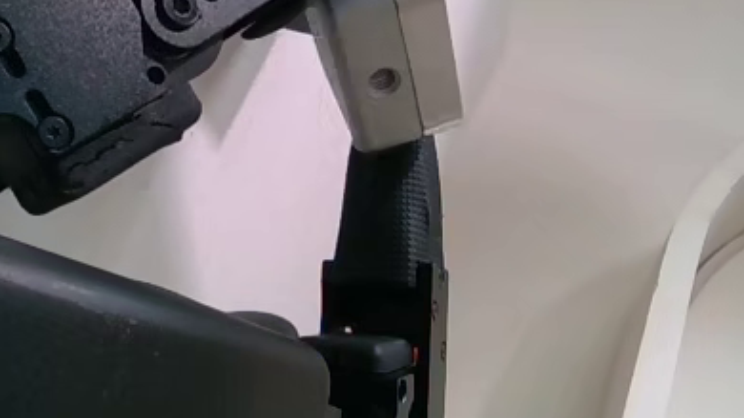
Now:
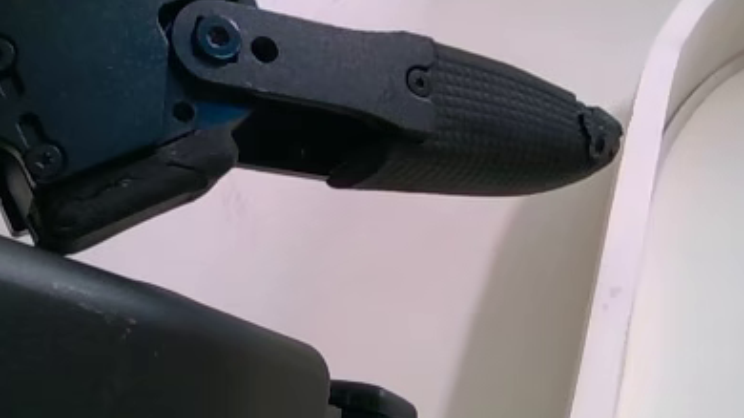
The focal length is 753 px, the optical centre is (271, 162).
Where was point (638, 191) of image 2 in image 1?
[659, 370]
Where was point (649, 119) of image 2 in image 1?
[676, 285]
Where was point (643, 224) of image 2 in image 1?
[663, 407]
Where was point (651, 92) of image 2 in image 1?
[677, 259]
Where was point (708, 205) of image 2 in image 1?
[724, 382]
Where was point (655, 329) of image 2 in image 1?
out of view
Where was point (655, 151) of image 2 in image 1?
[679, 328]
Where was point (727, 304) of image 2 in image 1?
out of view
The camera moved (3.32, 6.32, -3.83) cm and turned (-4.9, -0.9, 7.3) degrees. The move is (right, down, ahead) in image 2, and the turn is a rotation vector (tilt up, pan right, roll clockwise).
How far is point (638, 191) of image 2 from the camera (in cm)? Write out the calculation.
Same point in image 1: (659, 370)
Lens distortion: small
Corrected for the turn = (659, 370) rotated by (4.9, 0.9, -7.3) degrees = (686, 253)
Disparity in y = 253 - 191 = 62 px
Pixels from centre = 253 - 162 = 91 px
Depth = (focal length · move down - pixels from centre · move ahead) / disparity = (753 · 6.32 - 91 · (-3.83)) / 62 = (4758.96 - (-348.53)) / 62 = 5107.49 / 62 = 82.4 cm
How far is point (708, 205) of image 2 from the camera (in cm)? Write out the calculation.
Same point in image 1: (724, 382)
Lens distortion: small
Corrected for the turn = (724, 382) rotated by (4.9, 0.9, -7.3) degrees = (752, 257)
Disparity in y = 257 - 205 = 52 px
Pixels from centre = 257 - 162 = 95 px
Depth = (focal length · move down - pixels from centre · move ahead) / disparity = (753 · 6.32 - 95 · (-3.83)) / 52 = (4758.96 - (-363.85)) / 52 = 5122.81 / 52 = 98.5 cm
